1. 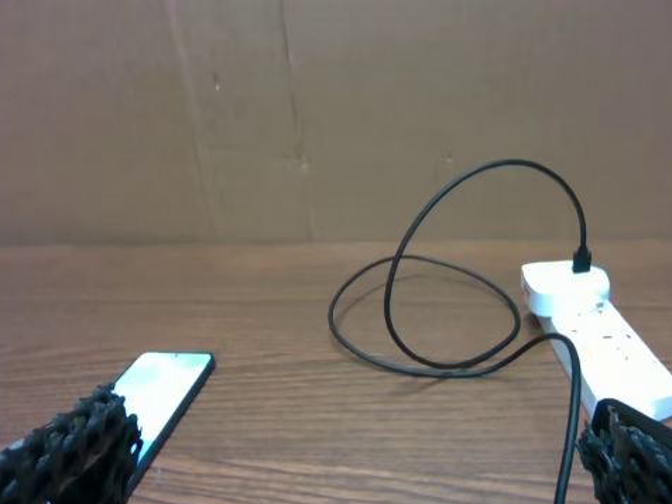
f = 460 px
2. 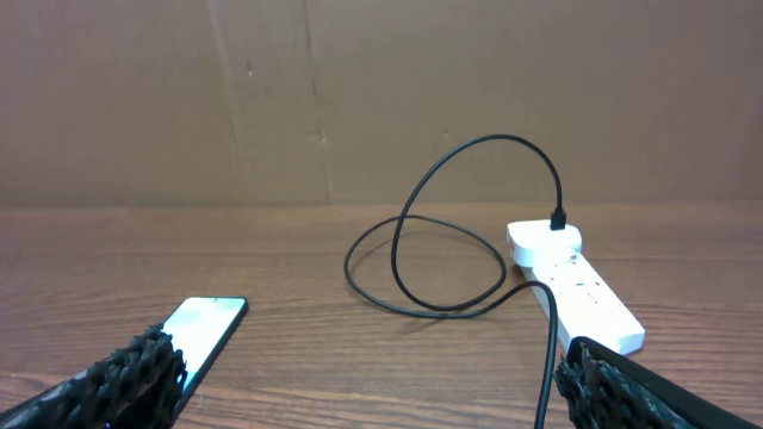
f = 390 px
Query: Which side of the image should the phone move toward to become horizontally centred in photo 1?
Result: right
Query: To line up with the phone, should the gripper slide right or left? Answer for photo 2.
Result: left
